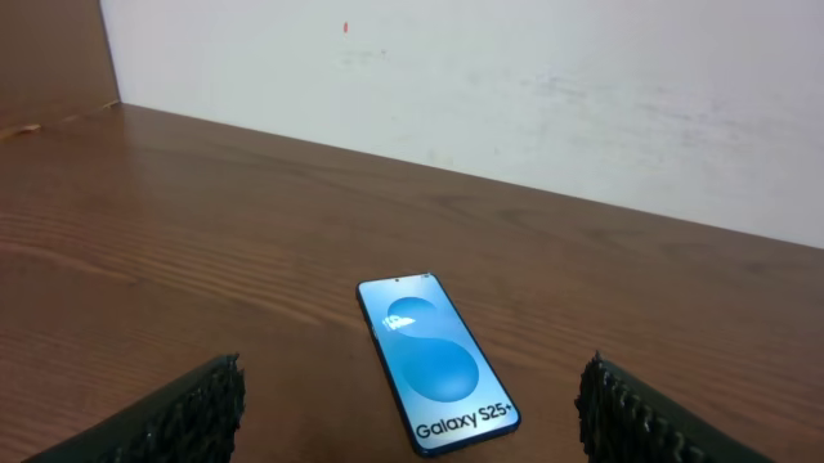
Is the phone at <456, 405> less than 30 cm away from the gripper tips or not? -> yes
